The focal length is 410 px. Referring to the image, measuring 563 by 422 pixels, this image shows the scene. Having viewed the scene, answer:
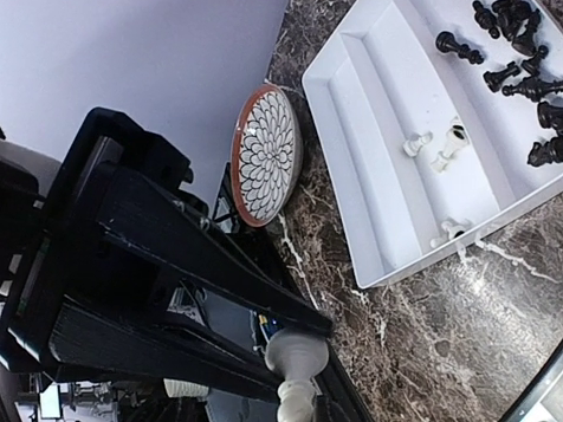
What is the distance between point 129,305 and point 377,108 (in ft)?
1.028

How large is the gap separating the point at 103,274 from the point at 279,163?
0.459 metres

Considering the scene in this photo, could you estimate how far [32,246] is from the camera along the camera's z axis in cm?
12.0

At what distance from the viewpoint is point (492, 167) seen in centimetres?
26.8

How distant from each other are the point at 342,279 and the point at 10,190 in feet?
1.336

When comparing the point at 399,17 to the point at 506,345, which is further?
the point at 399,17

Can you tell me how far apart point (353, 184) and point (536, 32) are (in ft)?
0.787

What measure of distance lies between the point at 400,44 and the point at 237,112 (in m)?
0.411

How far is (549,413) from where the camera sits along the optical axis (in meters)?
0.208

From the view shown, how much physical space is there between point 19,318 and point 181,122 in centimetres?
62.6

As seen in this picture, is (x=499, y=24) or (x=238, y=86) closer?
(x=499, y=24)

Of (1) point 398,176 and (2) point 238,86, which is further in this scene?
(2) point 238,86

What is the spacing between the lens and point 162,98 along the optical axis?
66.0 centimetres

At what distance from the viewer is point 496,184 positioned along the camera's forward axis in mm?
258

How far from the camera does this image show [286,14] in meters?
0.589

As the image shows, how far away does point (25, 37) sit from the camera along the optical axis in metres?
0.501

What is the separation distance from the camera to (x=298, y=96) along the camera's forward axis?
552mm

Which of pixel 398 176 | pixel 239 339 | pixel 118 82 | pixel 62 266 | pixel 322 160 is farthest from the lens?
pixel 239 339

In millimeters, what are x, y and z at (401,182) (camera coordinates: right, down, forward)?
(104, -24, 340)

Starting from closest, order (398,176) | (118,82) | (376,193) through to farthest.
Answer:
(398,176) < (376,193) < (118,82)

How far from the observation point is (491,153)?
277 millimetres

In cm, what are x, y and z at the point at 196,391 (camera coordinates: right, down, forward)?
(-18.2, 39.9, 82.0)

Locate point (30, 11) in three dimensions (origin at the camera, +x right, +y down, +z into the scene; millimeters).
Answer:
(-375, -307, 480)
